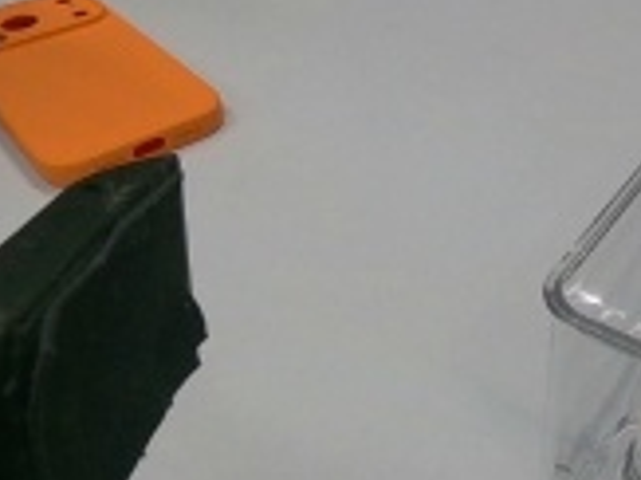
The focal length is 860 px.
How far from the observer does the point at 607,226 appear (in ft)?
0.573

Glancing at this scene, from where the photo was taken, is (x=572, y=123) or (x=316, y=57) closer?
(x=572, y=123)

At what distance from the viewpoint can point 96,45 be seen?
0.396 meters

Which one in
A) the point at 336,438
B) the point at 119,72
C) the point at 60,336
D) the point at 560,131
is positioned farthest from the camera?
the point at 119,72

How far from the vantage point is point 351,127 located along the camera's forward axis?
13.71 inches

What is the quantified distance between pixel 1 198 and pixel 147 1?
0.168 metres

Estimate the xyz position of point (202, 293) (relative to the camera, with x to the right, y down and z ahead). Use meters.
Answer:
(-0.036, 0.016, 0.283)

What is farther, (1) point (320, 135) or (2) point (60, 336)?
(1) point (320, 135)

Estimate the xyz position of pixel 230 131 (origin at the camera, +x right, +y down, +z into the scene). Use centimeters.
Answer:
(-3.6, -4.4, 35.4)

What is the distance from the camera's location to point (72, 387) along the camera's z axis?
0.072 m

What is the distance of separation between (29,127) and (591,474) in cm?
24.6

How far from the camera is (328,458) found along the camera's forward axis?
0.753 feet

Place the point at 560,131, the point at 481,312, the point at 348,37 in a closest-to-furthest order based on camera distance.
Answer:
the point at 481,312 < the point at 560,131 < the point at 348,37

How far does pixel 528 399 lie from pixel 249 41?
0.244 meters

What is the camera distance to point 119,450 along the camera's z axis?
8.2cm

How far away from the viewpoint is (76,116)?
349 mm

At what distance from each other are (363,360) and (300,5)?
0.245 metres

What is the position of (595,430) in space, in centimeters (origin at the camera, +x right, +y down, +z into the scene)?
(6.0, 4.1, 18.3)

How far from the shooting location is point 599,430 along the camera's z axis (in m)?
0.182

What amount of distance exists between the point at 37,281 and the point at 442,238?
0.229m

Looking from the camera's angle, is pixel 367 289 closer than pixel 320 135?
Yes

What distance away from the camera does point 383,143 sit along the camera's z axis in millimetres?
338

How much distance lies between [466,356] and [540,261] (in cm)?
4.8
